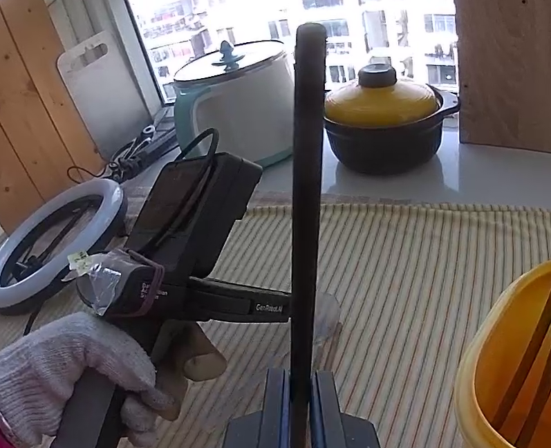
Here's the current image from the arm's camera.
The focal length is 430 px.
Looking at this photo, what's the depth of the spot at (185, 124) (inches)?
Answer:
20.3 inches
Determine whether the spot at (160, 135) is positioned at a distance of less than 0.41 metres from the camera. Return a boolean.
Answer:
false
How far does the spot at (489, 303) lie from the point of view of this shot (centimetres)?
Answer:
32.7 centimetres
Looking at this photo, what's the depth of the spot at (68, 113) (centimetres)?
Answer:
65.9 centimetres
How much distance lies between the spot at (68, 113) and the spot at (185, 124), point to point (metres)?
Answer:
0.294 metres
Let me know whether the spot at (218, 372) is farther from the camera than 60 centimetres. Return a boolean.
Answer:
false
